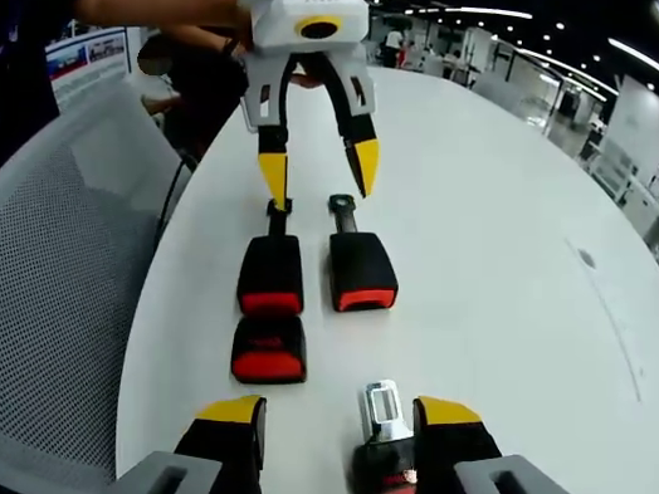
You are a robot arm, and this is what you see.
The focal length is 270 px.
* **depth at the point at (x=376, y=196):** 333 mm
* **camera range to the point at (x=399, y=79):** 1028 mm
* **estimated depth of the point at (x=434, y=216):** 313 mm
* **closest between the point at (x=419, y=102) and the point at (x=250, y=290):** the point at (x=250, y=290)
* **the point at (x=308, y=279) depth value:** 238 mm
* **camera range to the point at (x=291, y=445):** 140 mm
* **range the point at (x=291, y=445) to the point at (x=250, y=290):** 116 mm
